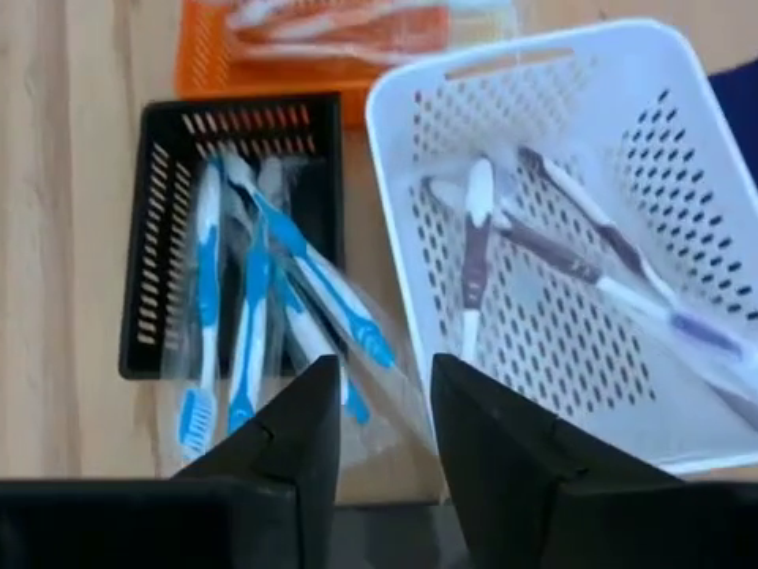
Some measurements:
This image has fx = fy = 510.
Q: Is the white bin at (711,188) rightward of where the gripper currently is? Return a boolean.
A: True
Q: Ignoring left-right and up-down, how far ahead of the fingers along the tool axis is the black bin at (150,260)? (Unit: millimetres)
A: 164
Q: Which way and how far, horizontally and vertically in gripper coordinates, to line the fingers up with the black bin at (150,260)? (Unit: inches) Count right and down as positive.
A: (-4.3, 1.1)
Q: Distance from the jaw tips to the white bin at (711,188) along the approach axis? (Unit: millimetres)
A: 128
